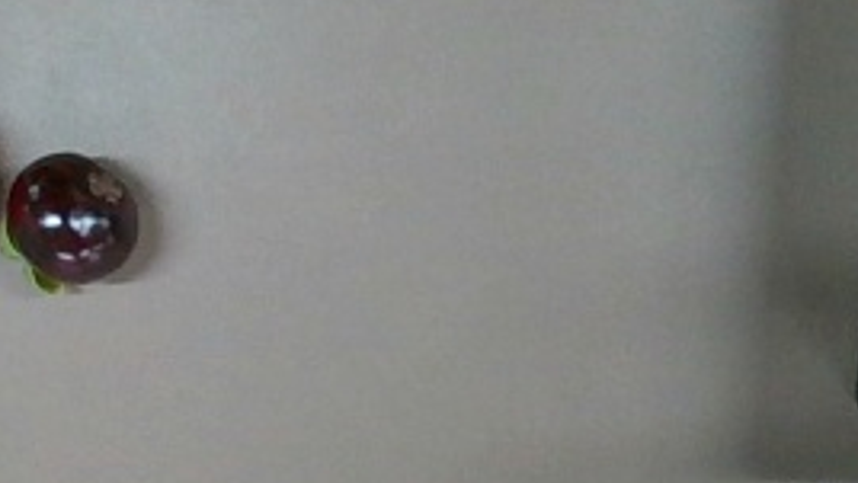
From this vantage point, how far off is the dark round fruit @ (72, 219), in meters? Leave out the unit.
0.555

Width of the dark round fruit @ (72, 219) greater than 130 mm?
No

